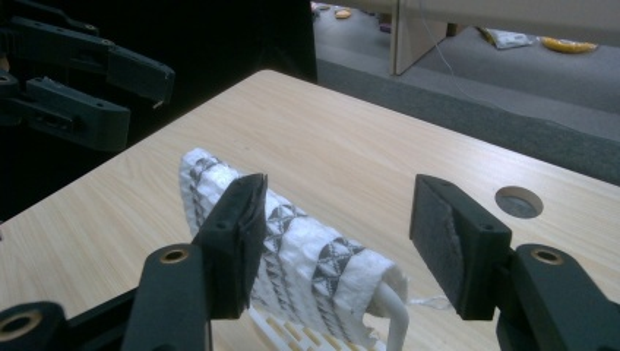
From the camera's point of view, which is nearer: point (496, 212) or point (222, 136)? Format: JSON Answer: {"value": "point (496, 212)"}
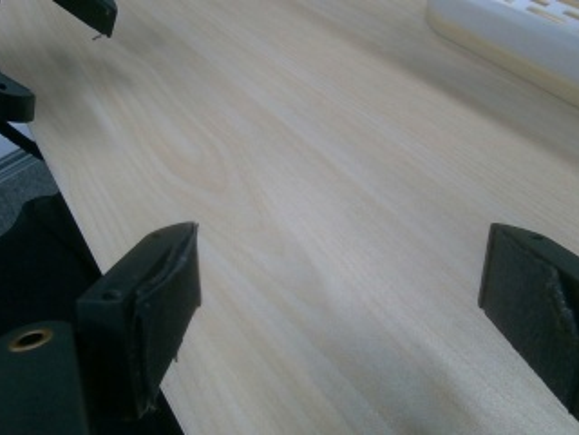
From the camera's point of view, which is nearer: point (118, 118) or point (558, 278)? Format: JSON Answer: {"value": "point (558, 278)"}
